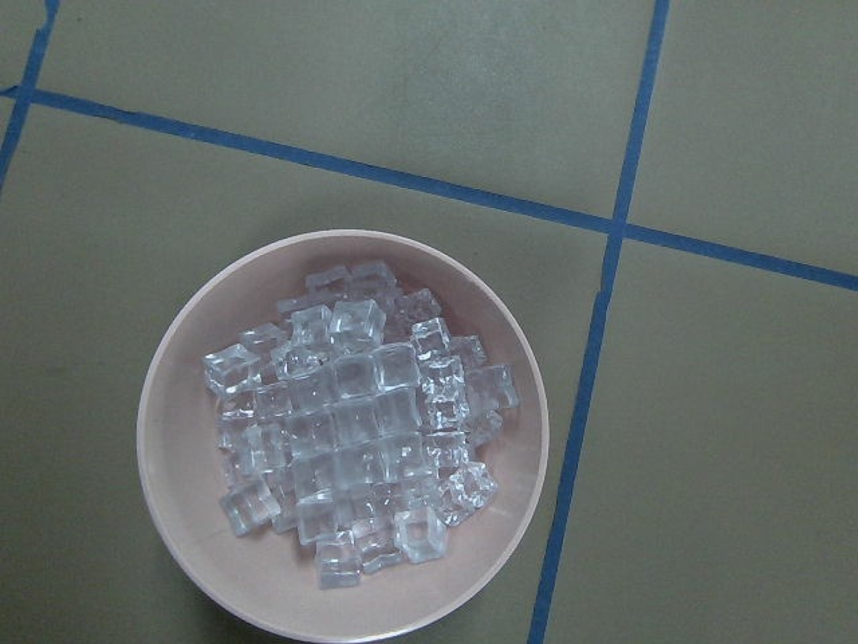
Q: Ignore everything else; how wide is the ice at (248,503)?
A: Approx. 2.6 cm
